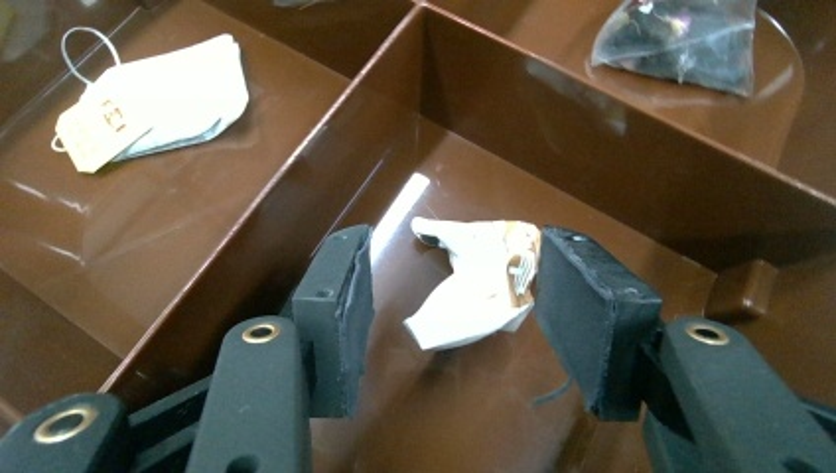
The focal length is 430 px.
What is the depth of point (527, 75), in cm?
11.6
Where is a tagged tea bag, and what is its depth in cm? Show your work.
Position in the image: (146, 105)
Edges: (79, 100), (243, 107)
Size in the image = √((243 - 79)² + (107 - 100)²) = 164 px
Physical size ≈ 5.9 cm
Distance = focal length · physical size / size in the image = 430 · 5.9 / 164 = 15.5 cm
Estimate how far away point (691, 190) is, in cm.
11.6
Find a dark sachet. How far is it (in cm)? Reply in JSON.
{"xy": [679, 38], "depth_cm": 15.2}
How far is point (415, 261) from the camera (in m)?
0.14
